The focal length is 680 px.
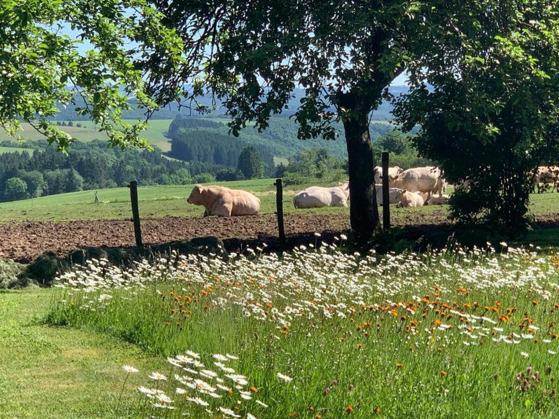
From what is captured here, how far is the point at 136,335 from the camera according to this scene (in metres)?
9.85

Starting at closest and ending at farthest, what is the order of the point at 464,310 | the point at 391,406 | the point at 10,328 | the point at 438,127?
the point at 391,406
the point at 464,310
the point at 10,328
the point at 438,127

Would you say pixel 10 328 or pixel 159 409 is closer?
pixel 159 409

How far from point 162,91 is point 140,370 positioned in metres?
14.2

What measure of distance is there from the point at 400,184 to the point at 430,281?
3550 cm

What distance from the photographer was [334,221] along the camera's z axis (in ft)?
95.9

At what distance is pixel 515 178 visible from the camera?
2109cm

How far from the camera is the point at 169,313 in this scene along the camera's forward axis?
1006 centimetres

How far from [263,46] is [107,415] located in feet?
40.3

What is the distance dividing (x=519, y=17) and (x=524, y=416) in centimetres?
1518

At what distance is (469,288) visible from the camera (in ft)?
36.6

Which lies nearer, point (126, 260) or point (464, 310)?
point (464, 310)

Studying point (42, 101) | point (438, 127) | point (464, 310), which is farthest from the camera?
point (438, 127)

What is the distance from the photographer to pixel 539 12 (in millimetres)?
21047

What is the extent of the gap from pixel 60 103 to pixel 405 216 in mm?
17003

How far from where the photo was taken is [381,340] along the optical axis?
7.88 m

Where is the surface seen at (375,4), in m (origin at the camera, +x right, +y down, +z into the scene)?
(2.58, -5.52, 18.33)

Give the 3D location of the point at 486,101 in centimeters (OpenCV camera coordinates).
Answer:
(563, -293, 1848)

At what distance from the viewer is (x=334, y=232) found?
931 inches

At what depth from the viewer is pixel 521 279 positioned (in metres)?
11.2

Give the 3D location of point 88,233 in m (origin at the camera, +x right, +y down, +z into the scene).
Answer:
(-7.57, 0.96, 27.02)

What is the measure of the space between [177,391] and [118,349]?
445cm

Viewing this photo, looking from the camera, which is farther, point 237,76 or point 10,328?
point 237,76
